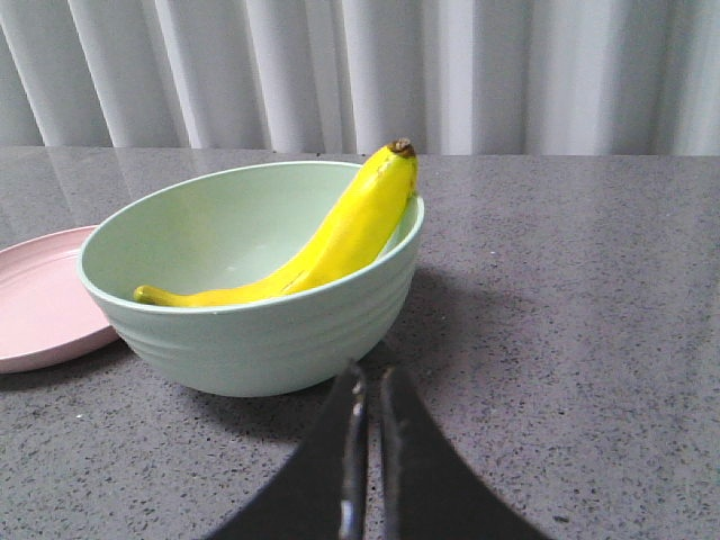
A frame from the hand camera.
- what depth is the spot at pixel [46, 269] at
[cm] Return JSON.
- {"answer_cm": 49.9}
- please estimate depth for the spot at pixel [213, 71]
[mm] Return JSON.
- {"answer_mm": 783}
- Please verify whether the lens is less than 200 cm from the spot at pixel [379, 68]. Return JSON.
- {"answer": true}
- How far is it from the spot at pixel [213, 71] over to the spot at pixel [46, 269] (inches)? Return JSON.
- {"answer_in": 15.8}
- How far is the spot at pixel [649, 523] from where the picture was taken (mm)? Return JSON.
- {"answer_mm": 237}
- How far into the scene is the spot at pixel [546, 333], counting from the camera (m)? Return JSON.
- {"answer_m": 0.358}
